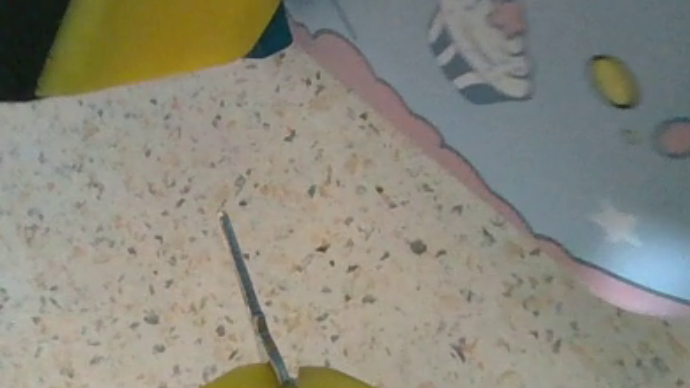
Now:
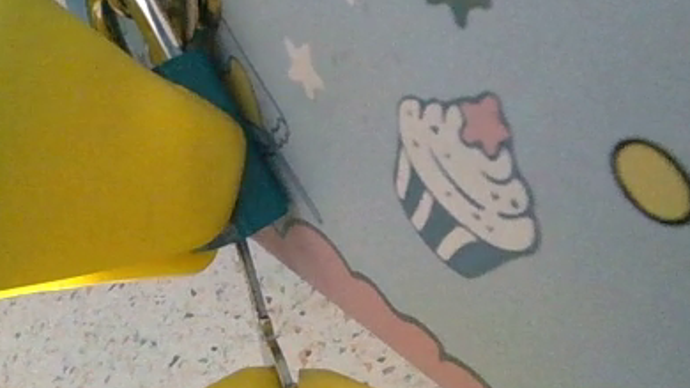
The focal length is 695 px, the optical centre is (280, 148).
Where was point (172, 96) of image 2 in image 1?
moved
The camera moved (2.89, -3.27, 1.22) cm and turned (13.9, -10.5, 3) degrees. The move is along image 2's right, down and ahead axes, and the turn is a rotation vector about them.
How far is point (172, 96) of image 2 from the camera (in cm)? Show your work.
Same point in image 1: it moved, so can't triangulate
Depth ≈ 8.0 cm
